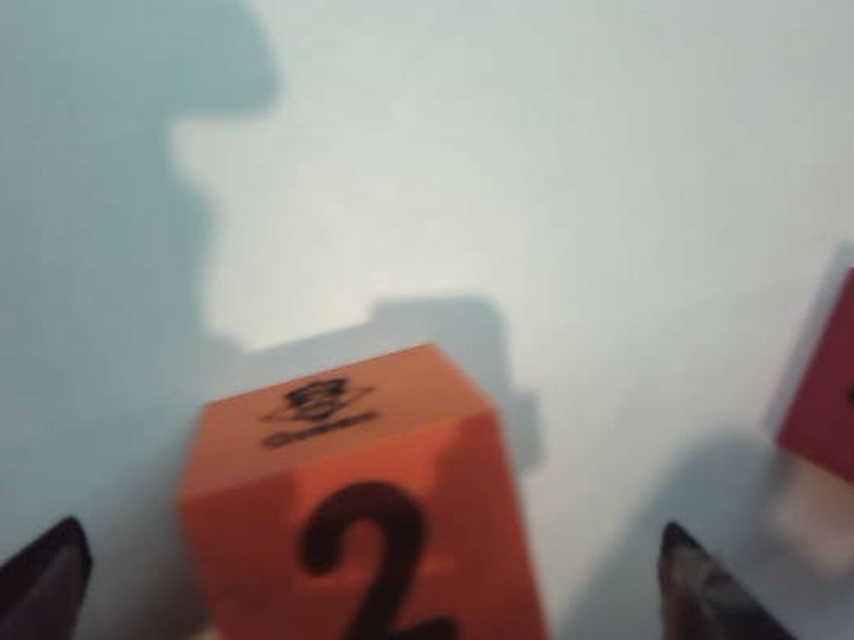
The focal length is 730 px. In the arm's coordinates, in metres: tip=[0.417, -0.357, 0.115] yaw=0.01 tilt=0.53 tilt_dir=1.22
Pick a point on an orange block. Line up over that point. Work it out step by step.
Orange block: pixel (348, 502)
Spot straight below the gripper: (360, 512)
Offset right in the picture ≈ -0.002 m
Offset up in the picture ≈ 0.001 m
Picture right, in the arm's axes = (cos(yaw), sin(yaw)) = (cos(0.01), sin(0.01)) = (1.000, 0.010)
Picture up, in the arm's axes = (-sin(yaw), cos(yaw)) = (-0.010, 1.000)
Move = offset right × picture right + offset up × picture up = -0.002 × (1.000, 0.010) + 0.001 × (-0.010, 1.000) = (-0.002, 0.001) m
New position = tip + move = (0.417, -0.357) + (-0.002, 0.001) = (0.415, -0.356) m
Distance to move = √((-0.002)² + 0.001²) = 0.002 m
Lined up already (within 0.02 m)? 0.002 < 0.02, so yes
